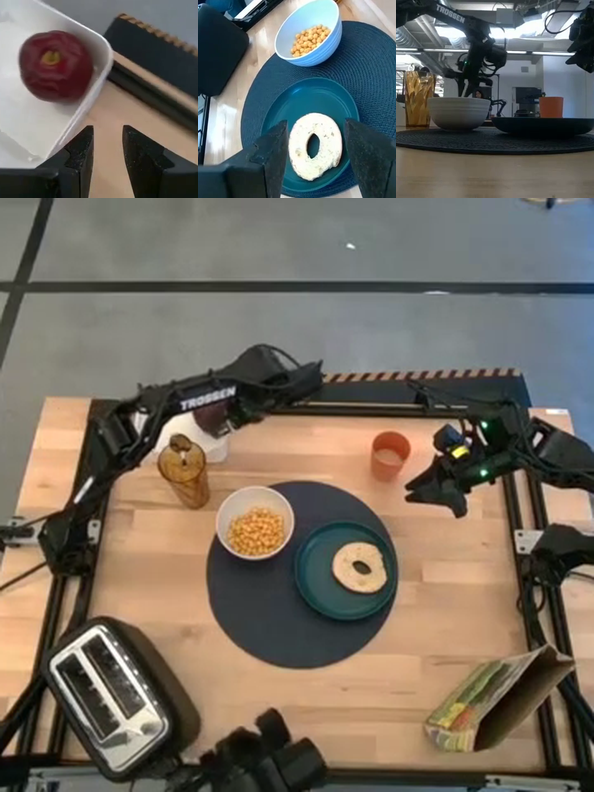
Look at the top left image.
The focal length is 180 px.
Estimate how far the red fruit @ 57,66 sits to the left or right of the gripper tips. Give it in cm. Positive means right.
-3.9
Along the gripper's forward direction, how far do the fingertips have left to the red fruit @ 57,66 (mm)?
54
